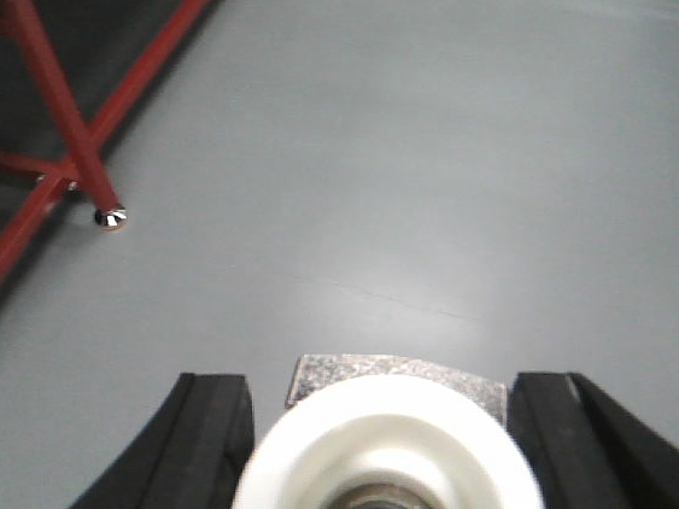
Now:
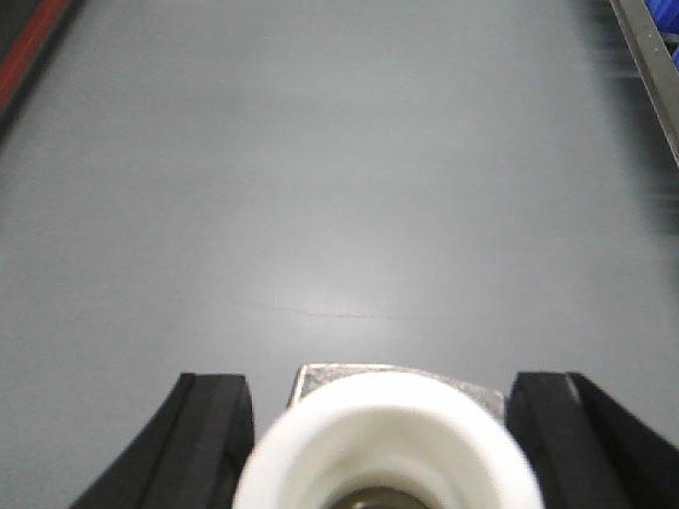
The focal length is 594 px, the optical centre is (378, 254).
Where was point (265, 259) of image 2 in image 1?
[369, 247]
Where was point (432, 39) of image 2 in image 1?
[556, 59]
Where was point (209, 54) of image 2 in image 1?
[339, 51]
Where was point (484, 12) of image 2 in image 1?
[612, 39]
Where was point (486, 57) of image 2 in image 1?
[609, 82]
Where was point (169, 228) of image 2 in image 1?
[285, 205]
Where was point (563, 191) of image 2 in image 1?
[675, 224]
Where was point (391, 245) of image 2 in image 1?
[491, 252]
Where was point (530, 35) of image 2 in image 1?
[657, 66]
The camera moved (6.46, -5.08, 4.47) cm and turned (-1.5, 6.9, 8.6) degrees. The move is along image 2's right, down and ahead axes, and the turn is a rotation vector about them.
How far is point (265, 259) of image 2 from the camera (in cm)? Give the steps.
Same point in image 1: (369, 247)
Lens distortion: small
Without the rotation = (369, 247) rotated by (1.5, -6.9, -8.6) degrees = (295, 238)
Disparity in x = 295 - 265 = 30 px
Pixels from centre = 295 - 378 = -83 px
Depth = (focal length * move right - pixels from centre * move ahead) / disparity = (594 * 6.46 - (-83) * 4.47) / 30 = (3837.24 - (-371.01)) / 30 = 4208.25 / 30 = 140.3 cm
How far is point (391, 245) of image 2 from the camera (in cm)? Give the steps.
Same point in image 1: (491, 252)
Lens distortion: small
Without the rotation = (491, 252) rotated by (1.5, -6.9, -8.6) degrees = (416, 225)
Disparity in x = 416 - 391 = 25 px
Pixels from centre = 416 - 378 = 38 px
Depth = (focal length * move right - pixels from centre * move ahead) / disparity = (594 * 6.46 - 38 * 4.47) / 25 = (3837.24 - 169.86) / 25 = 3667.38 / 25 = 146.7 cm
